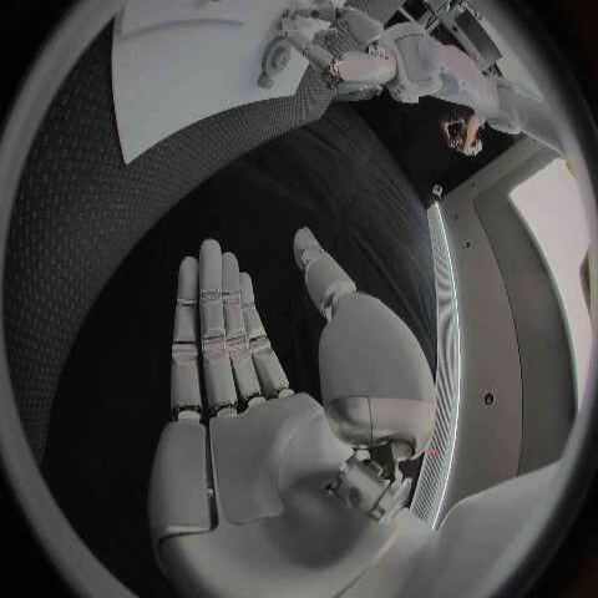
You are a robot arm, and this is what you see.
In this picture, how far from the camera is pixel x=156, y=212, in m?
That's 0.196 metres.
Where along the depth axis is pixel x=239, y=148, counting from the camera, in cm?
Roughly 29.7 centimetres from the viewpoint.
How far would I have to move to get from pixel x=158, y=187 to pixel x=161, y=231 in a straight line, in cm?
Roughly 6.4 centimetres in a straight line.
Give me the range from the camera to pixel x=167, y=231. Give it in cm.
Roughly 22.2 centimetres.
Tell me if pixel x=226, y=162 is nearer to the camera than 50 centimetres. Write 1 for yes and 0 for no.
1
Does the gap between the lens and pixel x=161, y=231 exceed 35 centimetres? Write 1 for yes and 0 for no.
0
